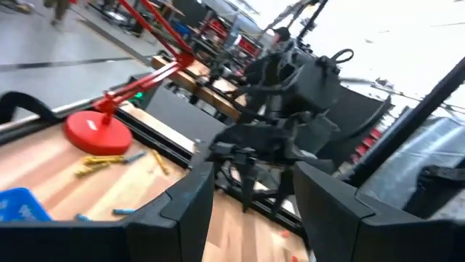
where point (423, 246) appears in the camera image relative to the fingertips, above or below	Below
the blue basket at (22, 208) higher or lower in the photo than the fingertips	Lower
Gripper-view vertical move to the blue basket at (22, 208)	Down
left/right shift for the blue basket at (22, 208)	29 cm left
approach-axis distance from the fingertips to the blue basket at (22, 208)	15 cm
